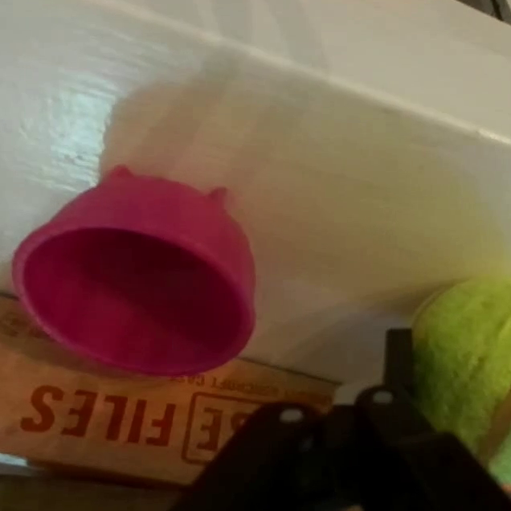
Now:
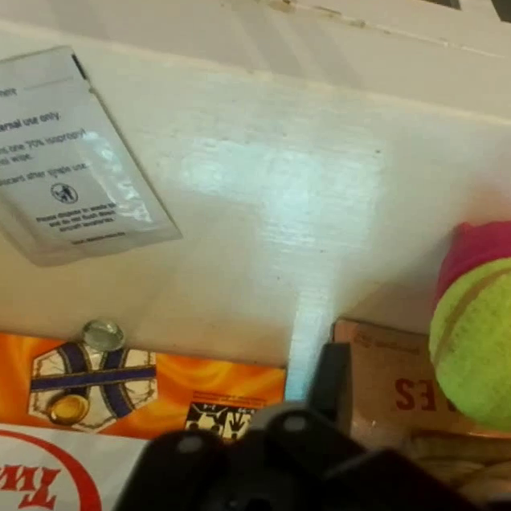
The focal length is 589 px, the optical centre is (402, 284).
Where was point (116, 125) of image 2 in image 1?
out of view
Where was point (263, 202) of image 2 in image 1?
out of view
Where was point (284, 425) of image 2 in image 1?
on the gripper
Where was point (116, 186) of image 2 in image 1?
out of view
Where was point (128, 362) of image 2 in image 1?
out of view
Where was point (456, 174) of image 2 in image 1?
[97, 94]
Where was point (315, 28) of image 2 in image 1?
out of view
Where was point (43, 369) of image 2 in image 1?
out of view
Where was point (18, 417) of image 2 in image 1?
out of view
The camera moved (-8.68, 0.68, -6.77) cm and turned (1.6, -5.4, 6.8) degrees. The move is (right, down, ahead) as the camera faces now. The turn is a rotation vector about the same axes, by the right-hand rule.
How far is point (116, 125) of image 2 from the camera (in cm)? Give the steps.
Same point in image 1: out of view, so can't triangulate
Estimated depth ≈ 20.4 cm
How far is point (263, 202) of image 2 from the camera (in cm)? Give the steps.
Same point in image 1: out of view, so can't triangulate
Estimated depth ≈ 22.8 cm
